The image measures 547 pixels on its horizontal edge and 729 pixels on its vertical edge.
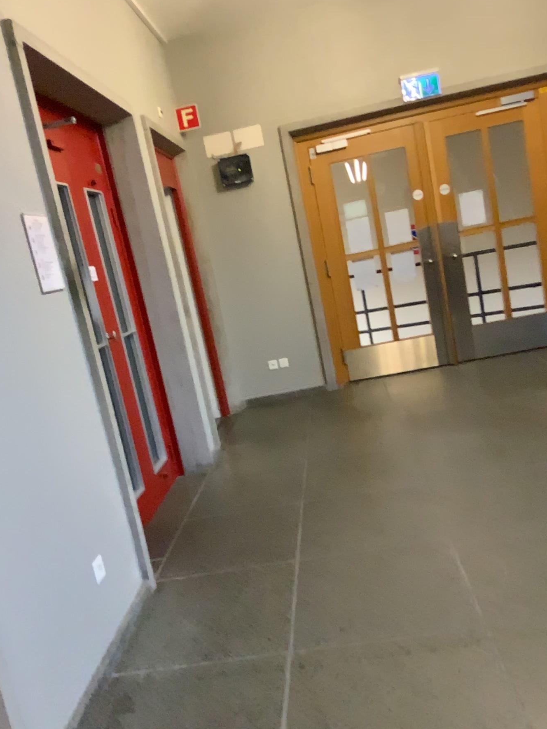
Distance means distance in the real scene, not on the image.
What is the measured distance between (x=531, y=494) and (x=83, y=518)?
82.9 inches

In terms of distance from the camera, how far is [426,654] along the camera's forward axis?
7.08 ft

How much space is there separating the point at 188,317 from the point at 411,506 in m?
2.09

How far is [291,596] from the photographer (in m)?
2.70

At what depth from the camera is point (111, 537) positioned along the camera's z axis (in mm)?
2663

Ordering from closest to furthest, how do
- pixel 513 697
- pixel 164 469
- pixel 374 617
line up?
pixel 513 697
pixel 374 617
pixel 164 469

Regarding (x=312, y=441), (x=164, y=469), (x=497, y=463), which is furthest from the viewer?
(x=312, y=441)

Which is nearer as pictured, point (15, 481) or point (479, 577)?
point (15, 481)

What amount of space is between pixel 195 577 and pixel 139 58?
374 centimetres

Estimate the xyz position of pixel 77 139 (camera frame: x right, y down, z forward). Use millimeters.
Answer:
(-1095, -1262, 3652)

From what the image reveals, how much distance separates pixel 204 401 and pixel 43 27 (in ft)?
8.32

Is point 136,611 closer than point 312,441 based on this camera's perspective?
Yes

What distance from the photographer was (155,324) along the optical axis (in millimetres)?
4327

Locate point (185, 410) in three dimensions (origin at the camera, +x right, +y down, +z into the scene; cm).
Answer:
(-60, 31, 446)

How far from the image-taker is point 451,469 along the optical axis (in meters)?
3.71

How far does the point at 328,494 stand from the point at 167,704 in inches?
68.6

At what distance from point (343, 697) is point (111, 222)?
9.97 ft

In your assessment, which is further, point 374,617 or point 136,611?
point 136,611

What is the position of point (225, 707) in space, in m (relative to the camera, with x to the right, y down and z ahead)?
(-0.15, 1.10, 2.10)

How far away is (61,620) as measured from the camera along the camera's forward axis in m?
2.13

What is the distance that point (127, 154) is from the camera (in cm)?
414

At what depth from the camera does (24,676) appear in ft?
6.08

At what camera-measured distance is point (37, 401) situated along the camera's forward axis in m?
2.26
